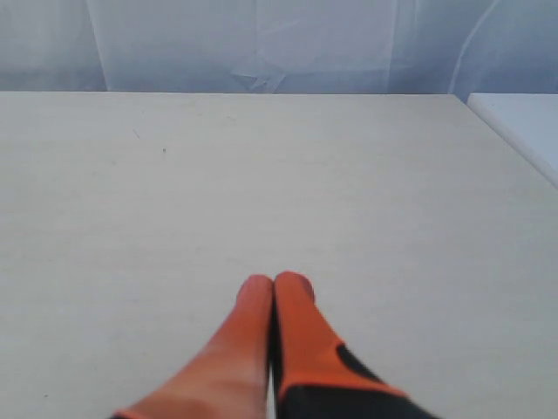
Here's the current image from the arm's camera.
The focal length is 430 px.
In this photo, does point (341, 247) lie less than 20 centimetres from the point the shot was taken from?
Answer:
nope
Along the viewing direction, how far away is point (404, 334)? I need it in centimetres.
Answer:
approximately 31.4 centimetres
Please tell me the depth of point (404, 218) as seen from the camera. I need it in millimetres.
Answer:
approximately 426 millimetres
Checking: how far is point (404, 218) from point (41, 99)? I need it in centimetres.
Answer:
approximately 52.2 centimetres
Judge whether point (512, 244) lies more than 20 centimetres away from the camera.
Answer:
yep
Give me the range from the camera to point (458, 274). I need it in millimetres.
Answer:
approximately 367 millimetres
